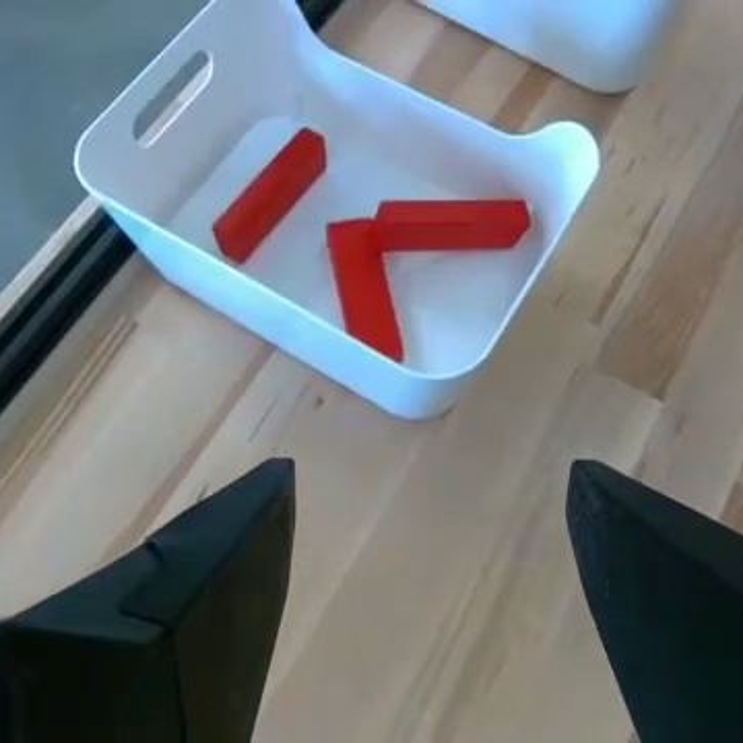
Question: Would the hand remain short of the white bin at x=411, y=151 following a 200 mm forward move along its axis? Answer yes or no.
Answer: Yes.

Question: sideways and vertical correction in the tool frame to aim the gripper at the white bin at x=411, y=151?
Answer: 5 mm to the right, then 47 mm up.

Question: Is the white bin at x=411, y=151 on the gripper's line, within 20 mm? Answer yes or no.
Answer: No.

